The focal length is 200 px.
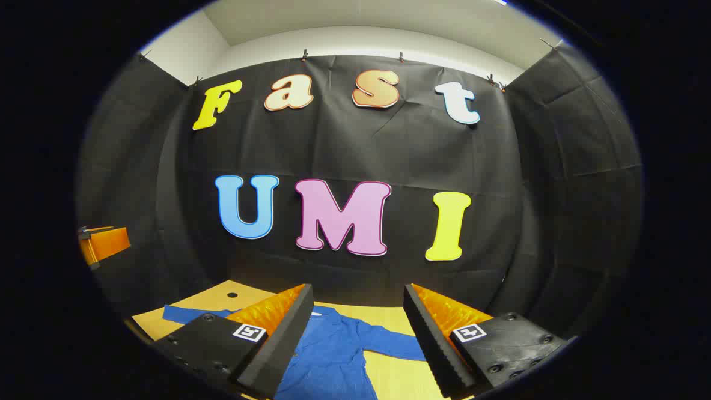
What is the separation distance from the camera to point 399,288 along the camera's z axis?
2.368ft

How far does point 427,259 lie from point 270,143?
2.721 feet

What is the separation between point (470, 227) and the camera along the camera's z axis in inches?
26.23

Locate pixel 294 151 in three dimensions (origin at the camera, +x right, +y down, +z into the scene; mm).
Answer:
(-239, -215, 704)

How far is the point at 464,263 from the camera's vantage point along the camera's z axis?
2.231 feet

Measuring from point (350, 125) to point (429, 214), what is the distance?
1.574 feet

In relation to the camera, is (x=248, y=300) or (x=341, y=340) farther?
(x=248, y=300)

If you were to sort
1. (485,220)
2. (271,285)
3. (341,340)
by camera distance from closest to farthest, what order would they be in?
(341,340) → (485,220) → (271,285)

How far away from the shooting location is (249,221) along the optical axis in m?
0.739

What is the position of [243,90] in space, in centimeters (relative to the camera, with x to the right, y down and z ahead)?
(-55.6, -62.4, 68.9)

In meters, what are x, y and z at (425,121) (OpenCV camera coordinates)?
(0.276, -0.350, 0.659)

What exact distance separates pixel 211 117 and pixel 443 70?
1.183 metres

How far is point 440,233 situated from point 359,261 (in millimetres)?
337

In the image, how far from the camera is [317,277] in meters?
0.748

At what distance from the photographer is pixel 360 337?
485mm

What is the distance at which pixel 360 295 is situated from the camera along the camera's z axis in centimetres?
74.3

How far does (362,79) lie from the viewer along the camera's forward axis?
2.257 ft

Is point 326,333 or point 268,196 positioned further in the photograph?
point 268,196

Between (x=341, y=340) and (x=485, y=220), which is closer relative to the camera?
(x=341, y=340)

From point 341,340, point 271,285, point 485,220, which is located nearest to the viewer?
point 341,340

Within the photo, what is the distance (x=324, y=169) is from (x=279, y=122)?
0.316 m

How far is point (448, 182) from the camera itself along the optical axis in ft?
2.172

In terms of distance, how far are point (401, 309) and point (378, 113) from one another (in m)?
0.943
